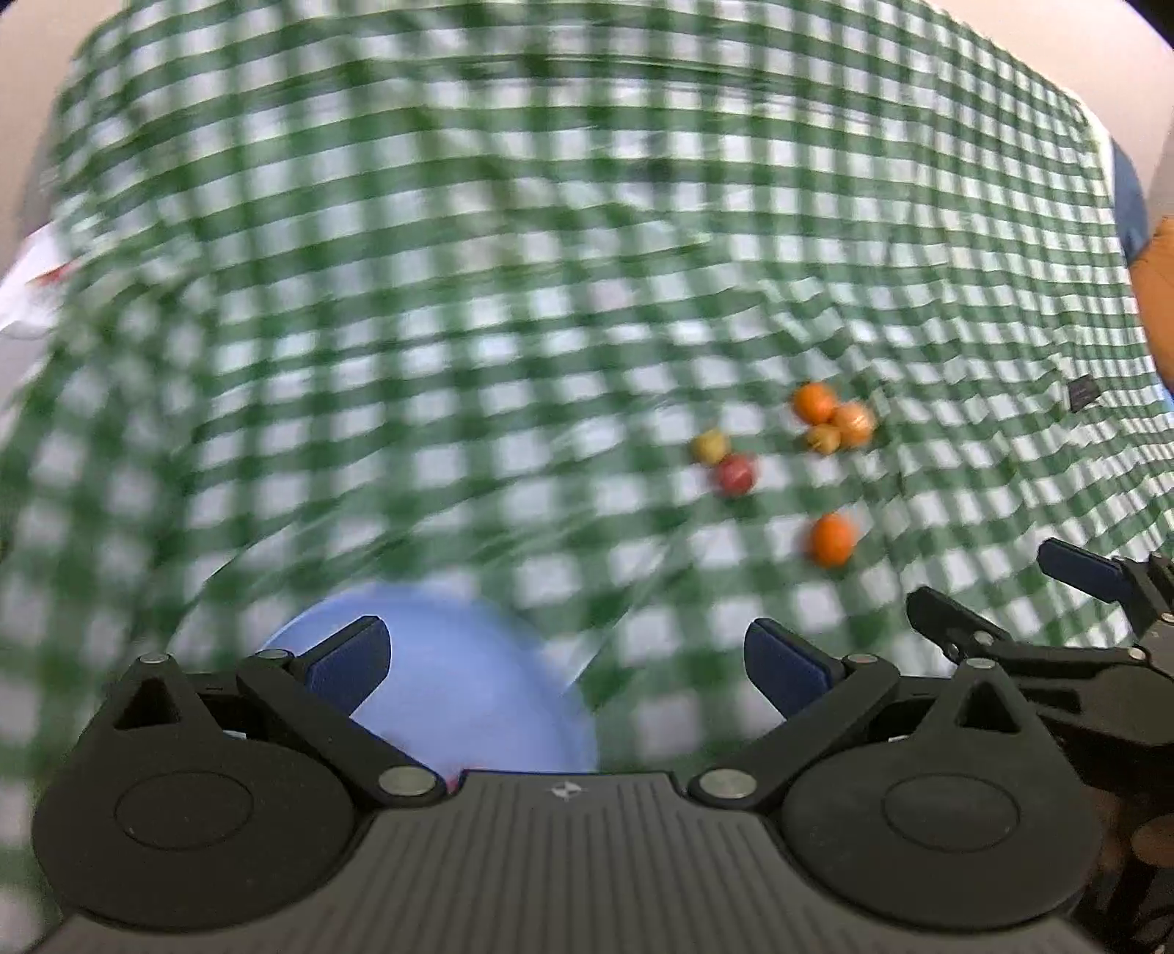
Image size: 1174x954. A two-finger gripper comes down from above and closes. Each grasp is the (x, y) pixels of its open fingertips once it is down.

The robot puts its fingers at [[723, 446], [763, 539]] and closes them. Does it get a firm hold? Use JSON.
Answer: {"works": false, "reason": "finger_hits_object"}

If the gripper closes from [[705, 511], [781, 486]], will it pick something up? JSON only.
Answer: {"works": false, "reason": "slips"}

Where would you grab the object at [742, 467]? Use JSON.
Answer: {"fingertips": [[688, 489], [760, 454]]}

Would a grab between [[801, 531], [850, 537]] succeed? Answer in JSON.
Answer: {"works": true}

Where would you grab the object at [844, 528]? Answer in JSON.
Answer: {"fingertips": [[782, 520], [871, 567]]}

